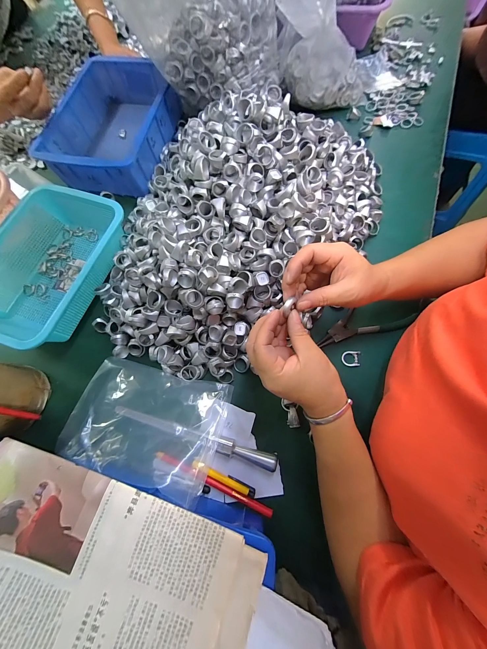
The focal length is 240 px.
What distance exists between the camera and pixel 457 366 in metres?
0.209

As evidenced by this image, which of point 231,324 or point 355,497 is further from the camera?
point 231,324

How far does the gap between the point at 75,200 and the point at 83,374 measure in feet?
0.992

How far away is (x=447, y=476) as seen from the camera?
0.171 m

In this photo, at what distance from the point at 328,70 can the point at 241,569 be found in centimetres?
75.4

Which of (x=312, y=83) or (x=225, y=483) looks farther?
(x=312, y=83)

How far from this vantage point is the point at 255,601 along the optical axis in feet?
0.671

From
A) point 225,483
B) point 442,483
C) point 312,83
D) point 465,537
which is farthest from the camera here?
point 312,83

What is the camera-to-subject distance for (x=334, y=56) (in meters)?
0.442

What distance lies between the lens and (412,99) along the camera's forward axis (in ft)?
1.578

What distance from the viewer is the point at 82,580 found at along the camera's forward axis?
0.208 metres

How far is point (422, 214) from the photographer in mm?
413

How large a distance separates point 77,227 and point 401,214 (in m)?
0.602

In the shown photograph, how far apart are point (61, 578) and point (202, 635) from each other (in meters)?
0.130

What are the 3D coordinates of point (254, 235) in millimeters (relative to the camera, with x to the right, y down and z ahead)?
(16, -130, 347)

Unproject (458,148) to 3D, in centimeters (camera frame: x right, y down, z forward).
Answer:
(68.3, -56.0, 75.4)

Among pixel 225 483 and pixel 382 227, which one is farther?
pixel 382 227

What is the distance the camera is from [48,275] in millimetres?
434

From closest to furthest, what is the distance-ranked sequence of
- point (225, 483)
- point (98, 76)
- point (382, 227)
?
point (225, 483)
point (382, 227)
point (98, 76)

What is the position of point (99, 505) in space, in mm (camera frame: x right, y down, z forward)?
(-135, 169, 222)

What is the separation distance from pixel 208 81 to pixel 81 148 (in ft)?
1.014

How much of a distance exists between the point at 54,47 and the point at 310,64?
2.268 feet

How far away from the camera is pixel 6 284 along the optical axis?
0.407 meters
